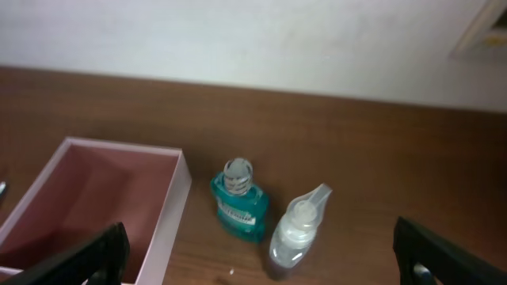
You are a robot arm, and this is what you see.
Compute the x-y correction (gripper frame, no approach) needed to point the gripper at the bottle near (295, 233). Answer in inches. 1.8 inches right and 5.2 inches down.
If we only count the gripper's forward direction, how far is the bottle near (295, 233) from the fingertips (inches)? 5.4 inches.
